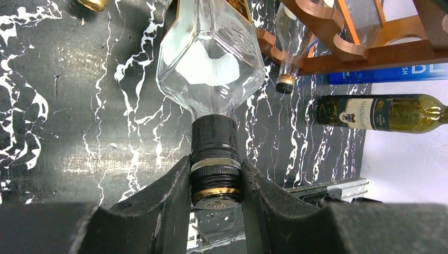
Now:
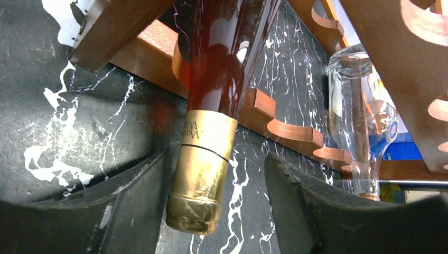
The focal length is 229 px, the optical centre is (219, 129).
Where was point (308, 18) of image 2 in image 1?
out of view
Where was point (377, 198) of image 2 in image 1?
[291, 78]
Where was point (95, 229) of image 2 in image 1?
on the gripper
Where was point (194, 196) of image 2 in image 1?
out of view
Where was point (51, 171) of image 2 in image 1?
out of view
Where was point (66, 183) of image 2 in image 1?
out of view
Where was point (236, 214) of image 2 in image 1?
[148, 40]
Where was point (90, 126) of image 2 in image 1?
out of view
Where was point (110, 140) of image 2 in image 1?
out of view
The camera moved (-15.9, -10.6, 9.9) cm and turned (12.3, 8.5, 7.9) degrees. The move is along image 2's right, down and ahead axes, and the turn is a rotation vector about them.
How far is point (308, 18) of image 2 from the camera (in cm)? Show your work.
Match in image 1: out of view, so can't triangulate
Depth ~ 34.2 cm
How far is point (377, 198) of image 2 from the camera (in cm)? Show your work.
Match in image 1: (291, 78)
Lens distortion: small
Without the rotation = (291, 78) rotated by (-12.3, -8.5, -7.9) degrees = (250, 122)
Parallax in x = 250 - 377 = -127 px
Pixels from centre = 250 - 219 = 31 px
Depth = (focal length * move right - pixels from centre * move ahead) / parallax = (229 * (-15.9) - 31 * 9.9) / (-127) = (-3641.1 - 306.9) / (-127) = -3948 / (-127) = 31.1 cm
